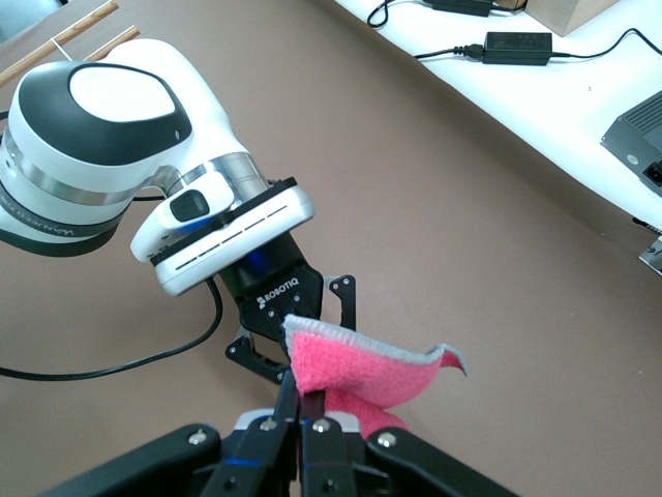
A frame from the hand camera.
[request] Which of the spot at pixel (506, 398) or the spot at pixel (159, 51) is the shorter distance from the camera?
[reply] The spot at pixel (159, 51) is nearer the lens.
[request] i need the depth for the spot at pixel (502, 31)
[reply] It's roughly 690 millimetres from the lens.
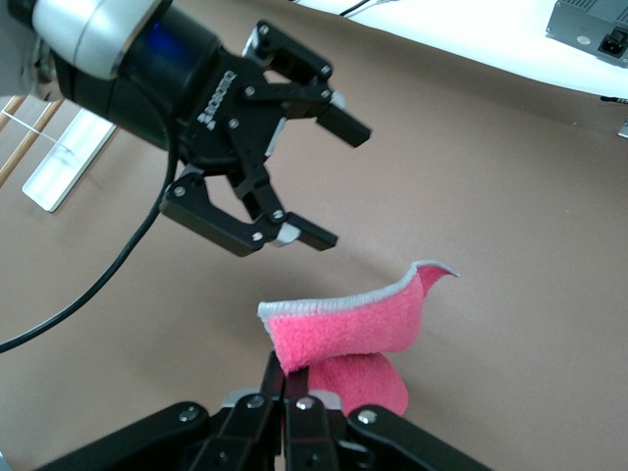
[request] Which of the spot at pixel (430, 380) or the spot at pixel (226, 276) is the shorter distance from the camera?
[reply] The spot at pixel (430, 380) is nearer the lens.
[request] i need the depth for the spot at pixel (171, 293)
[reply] It's roughly 605 millimetres from the lens.
